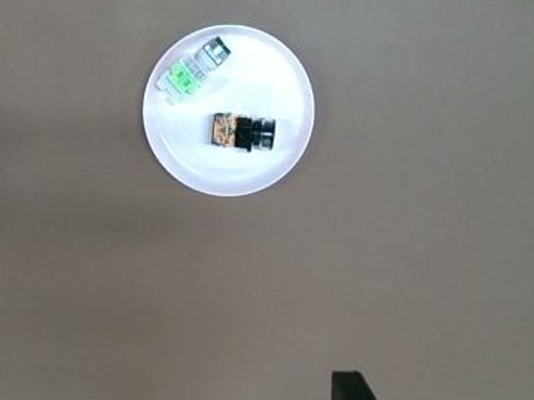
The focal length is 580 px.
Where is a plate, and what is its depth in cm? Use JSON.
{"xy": [264, 82], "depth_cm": 62.6}
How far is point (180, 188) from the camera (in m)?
0.655
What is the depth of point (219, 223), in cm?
66.1
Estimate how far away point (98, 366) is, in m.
0.703
